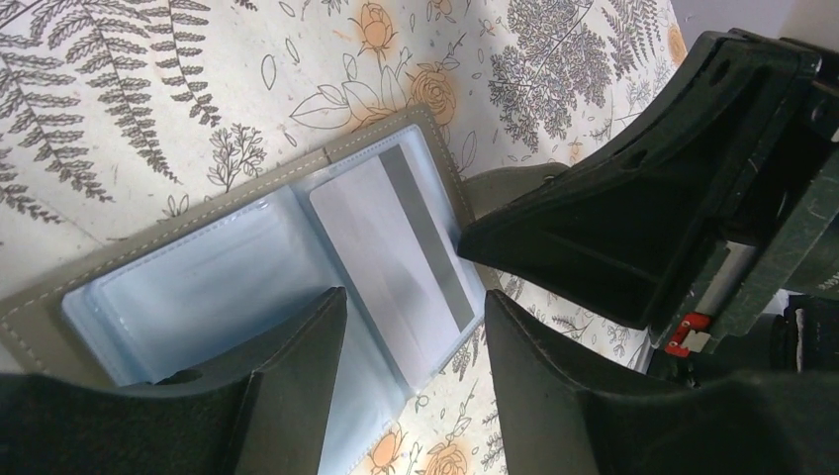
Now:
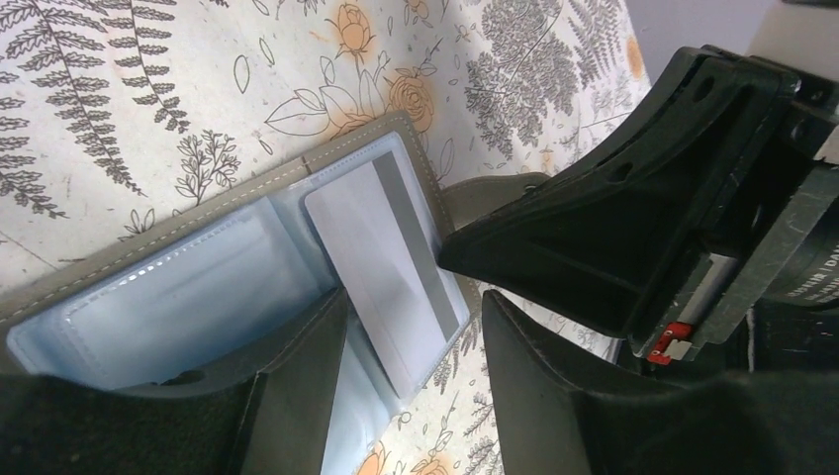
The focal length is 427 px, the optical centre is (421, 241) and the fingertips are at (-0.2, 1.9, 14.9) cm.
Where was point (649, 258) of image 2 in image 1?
[668, 251]
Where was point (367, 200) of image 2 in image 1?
[380, 191]
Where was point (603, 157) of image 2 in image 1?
[620, 146]
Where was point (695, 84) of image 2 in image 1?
[712, 68]
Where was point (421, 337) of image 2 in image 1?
[435, 327]
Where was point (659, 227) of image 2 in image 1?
[678, 218]
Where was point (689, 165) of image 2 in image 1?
[705, 151]
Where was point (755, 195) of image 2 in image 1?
[777, 181]
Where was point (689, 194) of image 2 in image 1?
[708, 184]
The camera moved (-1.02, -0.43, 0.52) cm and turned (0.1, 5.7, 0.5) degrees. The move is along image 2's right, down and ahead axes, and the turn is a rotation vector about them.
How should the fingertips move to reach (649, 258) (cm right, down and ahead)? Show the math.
Match in image 1: (668, 251)
Lens distortion: small
Without the rotation = (668, 251) rotated by (-0.1, -5.7, -0.5) degrees = (614, 249)
Shift in x = 614 − 649 = -35 px
Pixels from centre = 614 − 421 = 193 px
Depth = (focal length × move right − pixels from centre × move ahead) ÷ shift = (427 × (-1.02) − 193 × 0.52) ÷ (-35) = (-435.54 − 100.36) ÷ (-35) = -535.9 ÷ (-35) = 15.3 cm
Right of the camera = (x − centre x) × depth ÷ focal length = (649 − 421) × 15.3 ÷ 427 = 8.2 cm
Down from the camera = (y − centre y) × depth ÷ focal length = (258 − 241) × 15.3 ÷ 427 = 0.6 cm
From the fingertips = (right, down, depth) − fingertips = (8.2, 0.6, 15.3) − (-0.2, 1.9, 14.9) = (8.4, -1.3, 0.4) cm
If I closed now, would that point be between the fingertips? no
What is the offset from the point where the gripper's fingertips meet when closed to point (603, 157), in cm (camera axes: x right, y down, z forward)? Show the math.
Match in image 1: (620, 146)
Lens distortion: small
Without the rotation = (620, 146) rotated by (-0.1, -5.7, -0.5) degrees = (570, 149)
Shift in x = 570 − 603 = -33 px
Pixels from centre = 570 − 421 = 149 px
Depth = (focal length × move right − pixels from centre × move ahead) ÷ shift = (427 × (-1.02) − 149 × 0.52) ÷ (-33) = (-435.54 − 77.48) ÷ (-33) = -513.02 ÷ (-33) = 15.5 cm
Right of the camera = (x − centre x) × depth ÷ focal length = (603 − 421) × 15.5 ÷ 427 = 6.6 cm
Down from the camera = (y − centre y) × depth ÷ focal length = (157 − 241) × 15.5 ÷ 427 = -3.0 cm
From the fingertips = (right, down, depth) − fingertips = (6.6, -3.0, 15.5) − (-0.2, 1.9, 14.9) = (6.8, -4.9, 0.6) cm
If I closed now, would that point be between the fingertips? no
